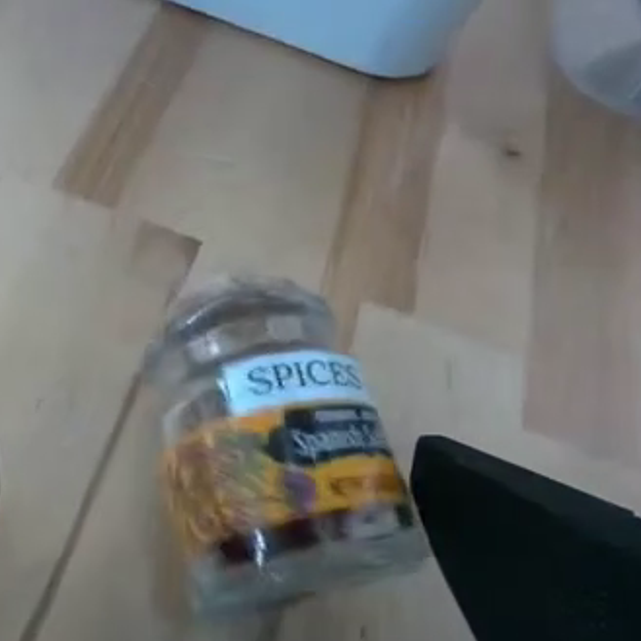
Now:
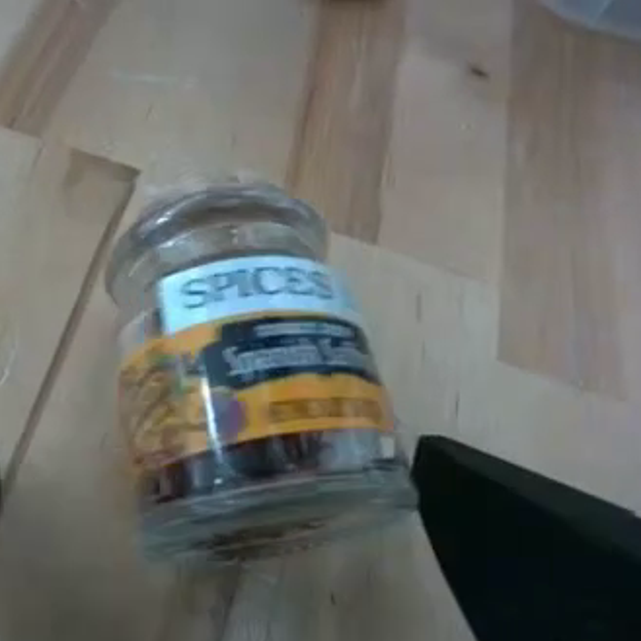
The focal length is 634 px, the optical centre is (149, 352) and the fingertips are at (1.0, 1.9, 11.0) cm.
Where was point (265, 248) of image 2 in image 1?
[290, 341]
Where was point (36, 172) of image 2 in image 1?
[109, 241]
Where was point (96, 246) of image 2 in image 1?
[159, 312]
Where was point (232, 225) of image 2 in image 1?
[258, 319]
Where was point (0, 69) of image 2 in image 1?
[79, 145]
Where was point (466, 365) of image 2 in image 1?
[494, 433]
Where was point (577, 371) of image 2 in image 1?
[596, 439]
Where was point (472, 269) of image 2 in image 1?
[500, 342]
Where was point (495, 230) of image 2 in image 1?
[523, 305]
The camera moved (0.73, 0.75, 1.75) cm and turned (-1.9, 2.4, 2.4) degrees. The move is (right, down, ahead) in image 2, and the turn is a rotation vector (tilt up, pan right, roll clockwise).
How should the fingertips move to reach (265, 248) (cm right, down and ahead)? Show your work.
In image 1: (290, 341)
Lens distortion: small
With the camera's turn undone = (290, 341) rotated by (1.9, -2.4, -2.4) degrees = (262, 315)
Parallax in y = 315 − 248 = 67 px
Pixels from centre = 315 − 352 = -37 px
Depth = (focal length × move down − pixels from centre × move ahead) / parallax = (634 × 0.75 − (-37) × 1.75) / 67 = (475.5 − (-64.75)) / 67 = 540.25 / 67 = 8.1 cm
Right of the camera = (x − centre x) × depth / focal length = (265 − 149) × 8.1 / 634 = 1.5 cm
Down from the camera = (y − centre y) × depth / focal length = (248 − 352) × 8.1 / 634 = -1.3 cm
From the fingertips = (right, down, depth) − fingertips = (1.5, -1.3, 8.1) − (1.0, 1.9, 11.0) = (0.5, -3.2, -2.9) cm
Between the fingers? no
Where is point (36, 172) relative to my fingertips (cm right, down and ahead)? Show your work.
In image 1: (109, 241)
Lens distortion: small
With the camera's turn undone = (109, 241) rotated by (1.9, -2.4, -2.4) degrees = (77, 221)
Parallax in y = 221 − 172 = 49 px
Pixels from centre = 221 − 352 = -131 px
Depth = (focal length × move down − pixels from centre × move ahead) / parallax = (634 × 0.75 − (-131) × 1.75) / 49 = (475.5 − (-229.25)) / 49 = 704.75 / 49 = 14.4 cm
Right of the camera = (x − centre x) × depth / focal length = (36 − 149) × 14.4 / 634 = -2.6 cm
Down from the camera = (y − centre y) × depth / focal length = (172 − 352) × 14.4 / 634 = -4.1 cm
From the fingertips = (right, down, depth) − fingertips = (-2.6, -4.1, 14.4) − (1.0, 1.9, 11.0) = (-3.6, -6.0, 3.4) cm
Between the fingers? no
